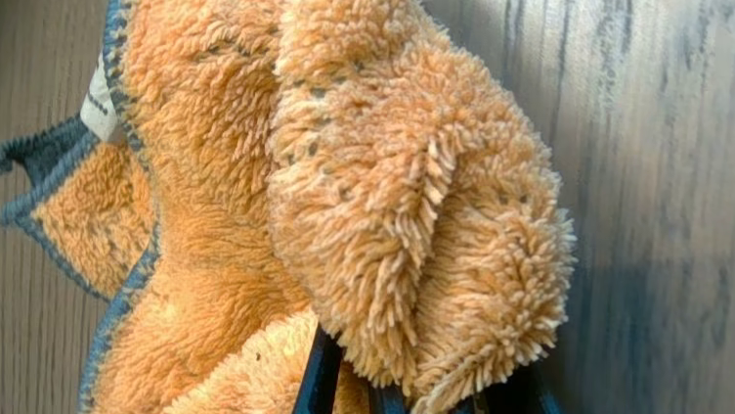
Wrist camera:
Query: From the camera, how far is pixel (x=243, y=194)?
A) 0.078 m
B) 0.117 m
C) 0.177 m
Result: B) 0.117 m
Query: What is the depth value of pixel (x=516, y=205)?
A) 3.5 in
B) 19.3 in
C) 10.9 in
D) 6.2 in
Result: A) 3.5 in
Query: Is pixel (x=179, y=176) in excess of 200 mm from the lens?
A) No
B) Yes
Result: A) No
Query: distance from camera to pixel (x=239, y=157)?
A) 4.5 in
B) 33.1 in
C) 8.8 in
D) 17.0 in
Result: A) 4.5 in
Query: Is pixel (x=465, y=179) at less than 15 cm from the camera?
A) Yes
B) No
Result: A) Yes
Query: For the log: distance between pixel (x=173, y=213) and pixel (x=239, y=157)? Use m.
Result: 0.019 m
